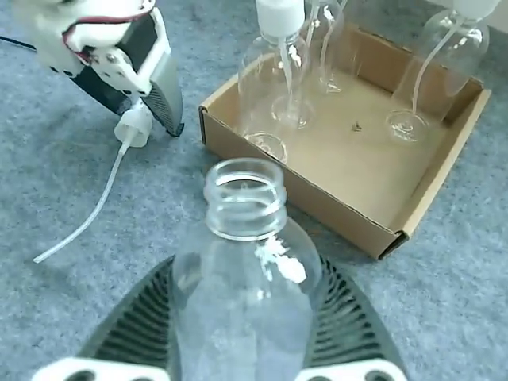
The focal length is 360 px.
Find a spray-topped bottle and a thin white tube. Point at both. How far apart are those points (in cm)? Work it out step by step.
Spray-topped bottle: pixel (281, 25), depth ≈ 16.7 cm
Thin white tube: pixel (57, 248), depth ≈ 21.9 cm
Difference across the image ≈ 17.4 cm
Depth difference = 21.9 − 16.7 = 5.2 cm
Straight-line distance = √(difference across the image² + depth difference²) = √(17.4² + 5.2²) = 18.2 cm
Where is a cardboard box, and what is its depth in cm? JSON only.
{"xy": [371, 186], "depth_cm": 25.9}
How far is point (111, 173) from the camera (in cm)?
25.0
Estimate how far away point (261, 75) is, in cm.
20.4
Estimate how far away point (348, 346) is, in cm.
8.5
